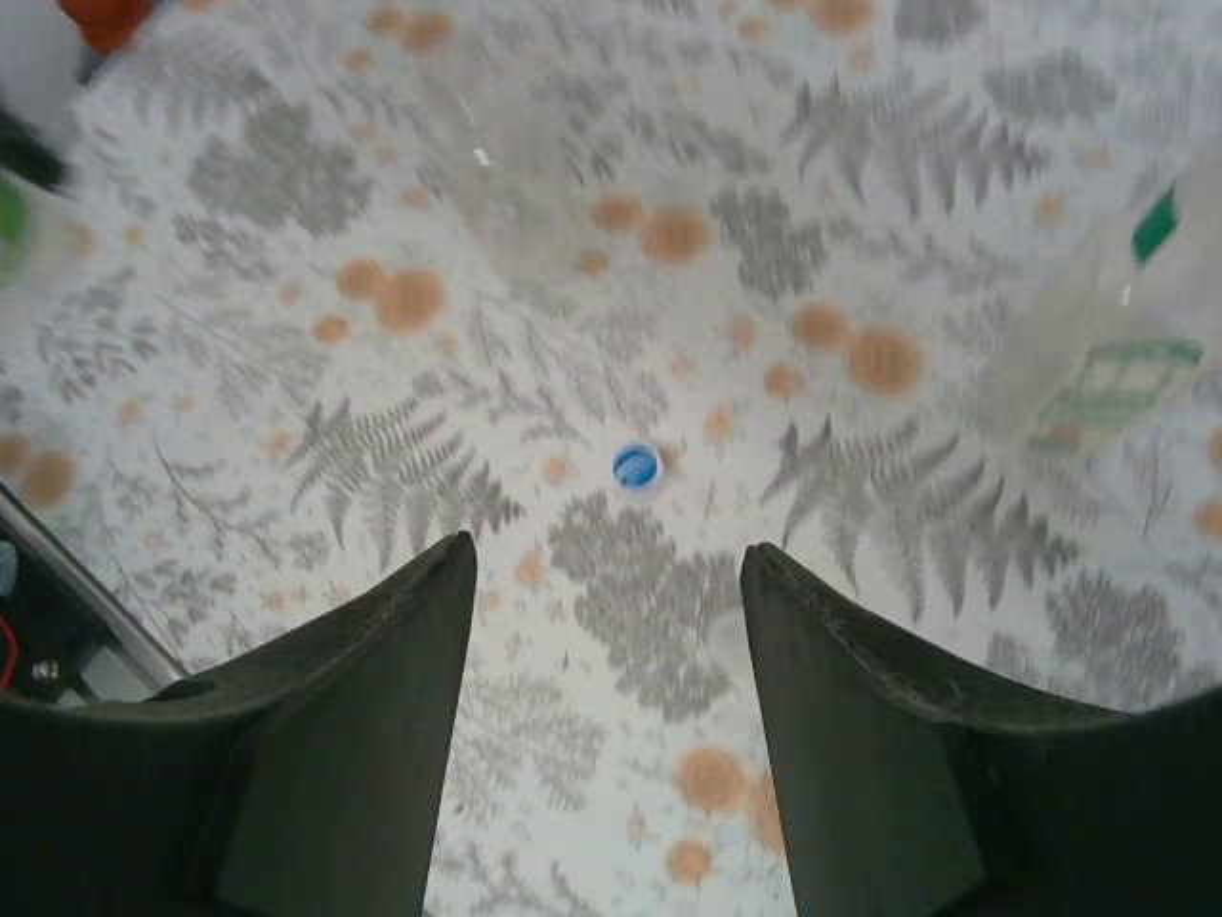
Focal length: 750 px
Edge to edge, the blue cap at x=636, y=465 spans 2.7 cm.
Out of the green label at x=1104, y=363 and the blue cap at x=636, y=465, closest to the camera is the green label.
